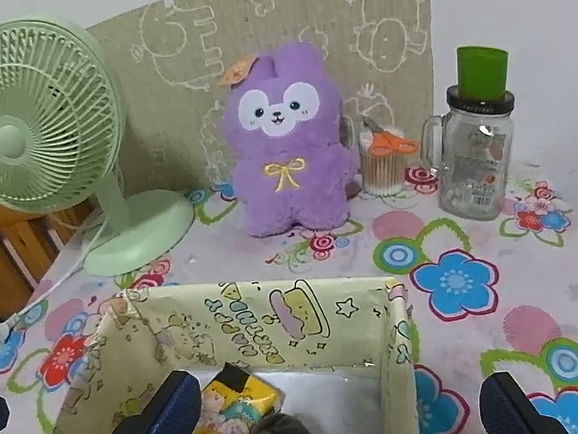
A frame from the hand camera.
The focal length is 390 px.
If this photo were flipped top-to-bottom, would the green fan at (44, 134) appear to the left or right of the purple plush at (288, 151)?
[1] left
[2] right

[1]

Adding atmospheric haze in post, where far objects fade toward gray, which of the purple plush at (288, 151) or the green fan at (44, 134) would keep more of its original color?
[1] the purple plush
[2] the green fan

[2]

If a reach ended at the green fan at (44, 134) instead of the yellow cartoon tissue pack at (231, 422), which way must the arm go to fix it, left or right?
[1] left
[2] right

[2]

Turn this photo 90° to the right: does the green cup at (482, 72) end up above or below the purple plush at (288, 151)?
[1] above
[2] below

[2]

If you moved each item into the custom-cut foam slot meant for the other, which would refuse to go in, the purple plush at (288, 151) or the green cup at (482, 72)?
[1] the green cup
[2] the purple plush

[2]

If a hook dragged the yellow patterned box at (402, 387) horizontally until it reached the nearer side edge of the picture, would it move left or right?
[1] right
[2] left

[1]

